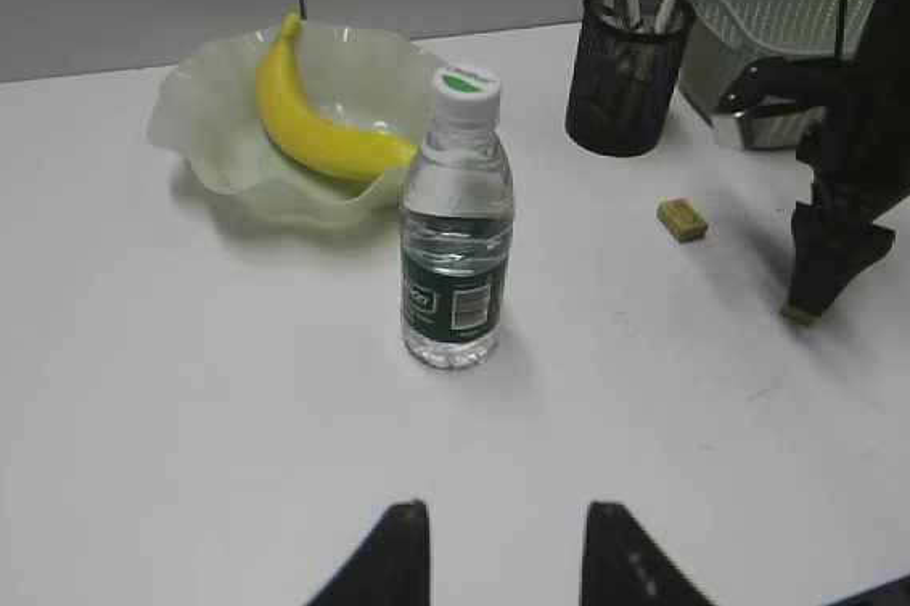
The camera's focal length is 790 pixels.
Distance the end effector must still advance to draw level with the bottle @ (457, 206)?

0.276 m.

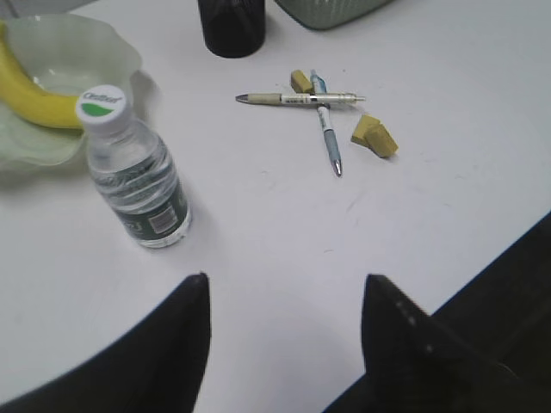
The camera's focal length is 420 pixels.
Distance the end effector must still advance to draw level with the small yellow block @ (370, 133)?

0.323 m.

